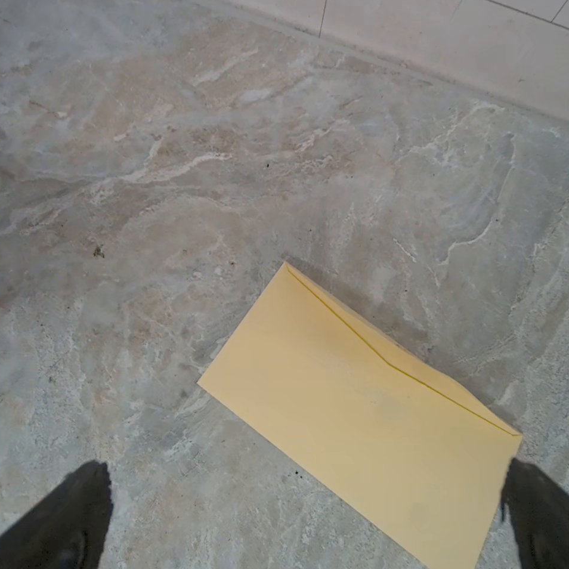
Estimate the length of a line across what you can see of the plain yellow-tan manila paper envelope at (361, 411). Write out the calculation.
Physical span: about 22.2 cm
Endpoints: (243, 318), (493, 515)
Span in the image = sqrt((493 - 243)^2 + (515 - 318)^2) = 318 px
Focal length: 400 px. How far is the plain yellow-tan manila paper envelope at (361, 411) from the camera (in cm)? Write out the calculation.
Distance = focal length * physical span / span in the image = 400 * 22.2 / 318 = 27.9 cm
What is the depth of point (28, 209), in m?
0.317
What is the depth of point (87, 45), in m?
0.383
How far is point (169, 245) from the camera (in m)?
0.321
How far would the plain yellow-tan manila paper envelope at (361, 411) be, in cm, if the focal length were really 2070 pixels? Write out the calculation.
Distance = focal length * physical span / span in the image = 2070 * 22.2 / 318 = 144.5 cm
